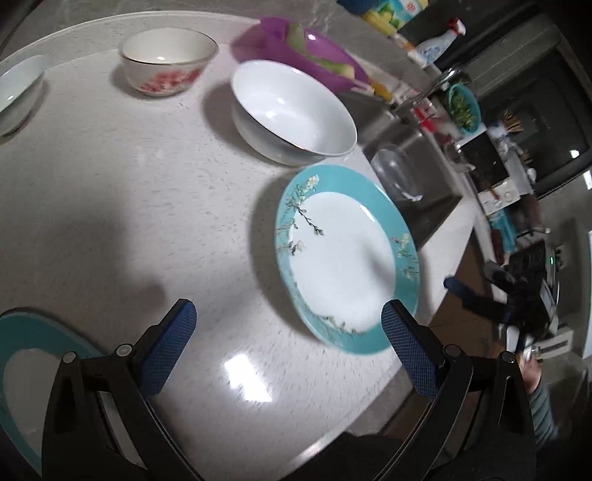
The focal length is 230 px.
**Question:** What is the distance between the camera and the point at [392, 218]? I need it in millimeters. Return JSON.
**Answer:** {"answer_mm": 225}

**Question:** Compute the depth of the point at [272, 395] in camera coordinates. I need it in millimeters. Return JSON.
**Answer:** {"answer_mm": 123}

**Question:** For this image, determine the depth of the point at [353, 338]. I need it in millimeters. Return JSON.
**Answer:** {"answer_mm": 159}

